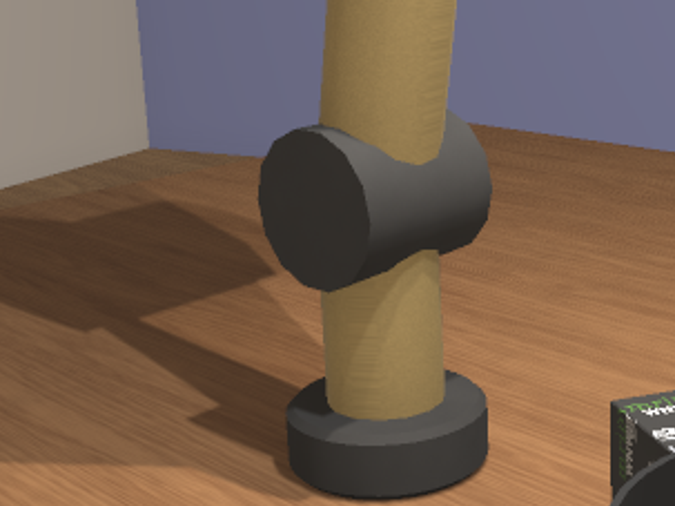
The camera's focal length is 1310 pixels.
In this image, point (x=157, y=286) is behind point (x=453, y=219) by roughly 39.2 cm.
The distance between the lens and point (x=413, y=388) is 66.4 cm.
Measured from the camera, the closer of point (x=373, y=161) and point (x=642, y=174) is point (x=373, y=161).
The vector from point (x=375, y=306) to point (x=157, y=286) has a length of 42.5 cm.
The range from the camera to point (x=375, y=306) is 64.9 cm.
